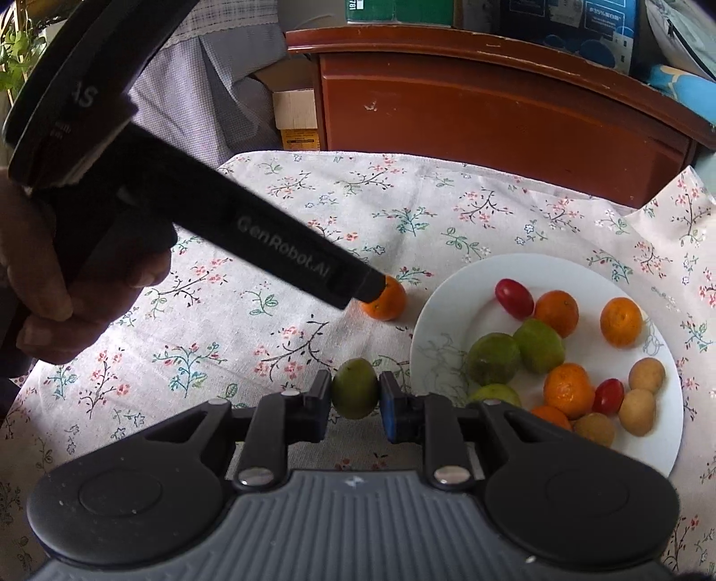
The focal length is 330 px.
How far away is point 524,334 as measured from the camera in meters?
0.18

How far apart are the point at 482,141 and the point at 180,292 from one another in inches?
13.17

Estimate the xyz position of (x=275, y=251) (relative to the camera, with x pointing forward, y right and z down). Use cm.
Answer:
(9.9, -2.4, -1.5)

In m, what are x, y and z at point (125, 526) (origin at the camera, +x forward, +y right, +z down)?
(0.035, -0.038, 0.037)

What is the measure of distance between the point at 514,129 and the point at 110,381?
433 mm

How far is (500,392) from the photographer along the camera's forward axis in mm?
146

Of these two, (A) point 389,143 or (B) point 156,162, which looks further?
(A) point 389,143

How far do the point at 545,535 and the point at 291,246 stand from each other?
0.10 metres

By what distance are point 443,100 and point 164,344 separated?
1.127ft

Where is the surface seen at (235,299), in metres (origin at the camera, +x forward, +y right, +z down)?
(0.243, -0.090, -0.001)

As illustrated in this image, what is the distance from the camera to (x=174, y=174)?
7.8 cm

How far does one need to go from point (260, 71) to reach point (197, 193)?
56.4 centimetres

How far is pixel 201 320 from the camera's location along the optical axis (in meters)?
0.23

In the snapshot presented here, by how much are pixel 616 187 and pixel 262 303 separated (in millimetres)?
389

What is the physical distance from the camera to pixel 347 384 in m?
0.13

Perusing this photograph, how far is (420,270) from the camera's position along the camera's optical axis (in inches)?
9.92

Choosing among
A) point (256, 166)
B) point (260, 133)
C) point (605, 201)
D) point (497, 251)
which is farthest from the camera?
point (260, 133)

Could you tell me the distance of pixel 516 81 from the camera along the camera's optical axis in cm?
24.5

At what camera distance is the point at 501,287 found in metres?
0.21

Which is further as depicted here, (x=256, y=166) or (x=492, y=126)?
(x=256, y=166)

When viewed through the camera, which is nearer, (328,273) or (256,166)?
(328,273)

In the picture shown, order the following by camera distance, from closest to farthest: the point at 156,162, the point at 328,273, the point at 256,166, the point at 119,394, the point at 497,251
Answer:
1. the point at 156,162
2. the point at 328,273
3. the point at 119,394
4. the point at 497,251
5. the point at 256,166

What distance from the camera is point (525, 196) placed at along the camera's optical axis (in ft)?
1.04
